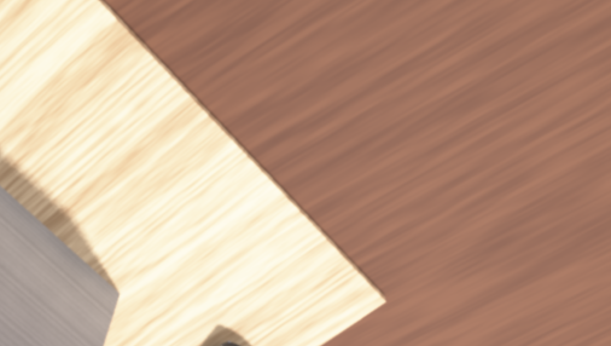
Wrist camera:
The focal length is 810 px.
From the lens, the point at (522, 99) is about 0.237 m away.
In this photo, of the point at (44, 13) and the point at (335, 294), the more distant one is the point at (335, 294).
The camera sees the point at (174, 190) at a depth of 0.243 m.
The distance of the point at (174, 190) from the point at (44, 13) is about 0.063 m.
Judging by eye, the point at (240, 145) is 0.240 m from the camera.
